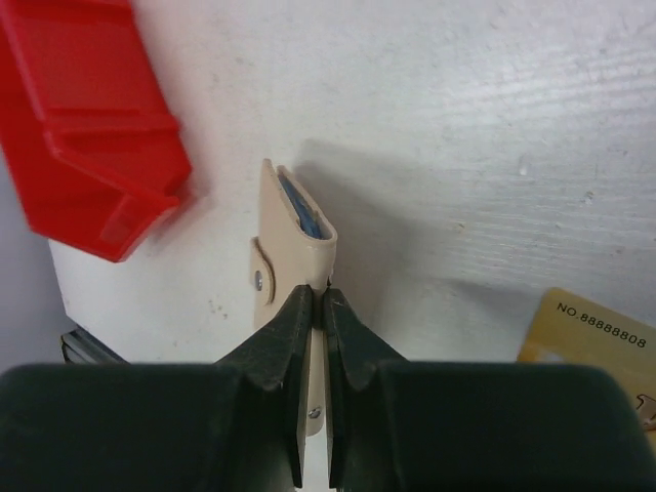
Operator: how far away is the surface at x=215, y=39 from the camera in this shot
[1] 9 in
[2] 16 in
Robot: 1
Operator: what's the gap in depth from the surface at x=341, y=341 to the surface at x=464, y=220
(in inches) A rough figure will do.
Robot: 2 in
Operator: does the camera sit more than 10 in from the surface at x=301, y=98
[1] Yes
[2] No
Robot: 2
